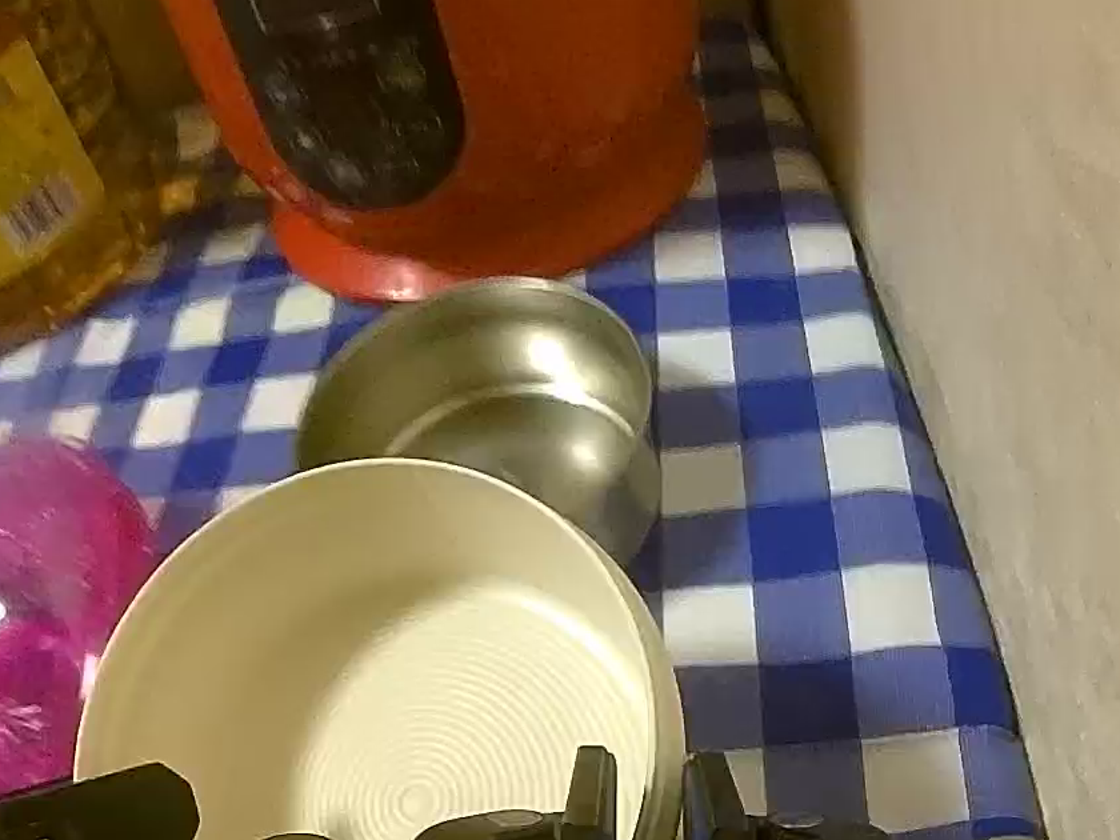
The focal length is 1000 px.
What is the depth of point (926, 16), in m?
0.27
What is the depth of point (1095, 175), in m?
0.18
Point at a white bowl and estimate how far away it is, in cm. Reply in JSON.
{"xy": [386, 647], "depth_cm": 19.9}
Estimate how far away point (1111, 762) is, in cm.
21.1
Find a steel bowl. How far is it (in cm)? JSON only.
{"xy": [519, 382], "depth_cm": 35.4}
